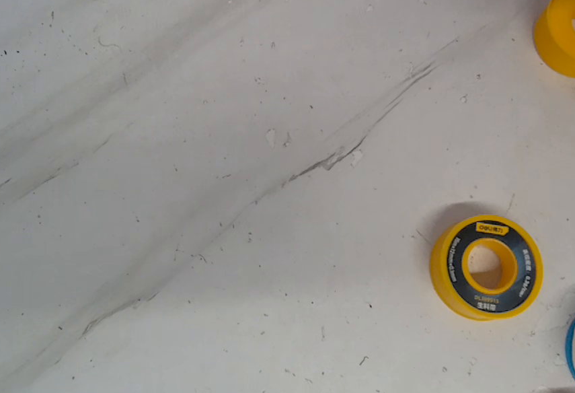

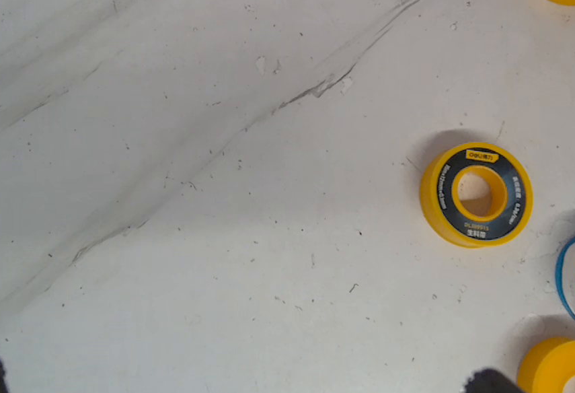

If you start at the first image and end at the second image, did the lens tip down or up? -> down
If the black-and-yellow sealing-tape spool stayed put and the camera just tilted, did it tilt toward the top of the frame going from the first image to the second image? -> no
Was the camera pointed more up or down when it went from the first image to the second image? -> down
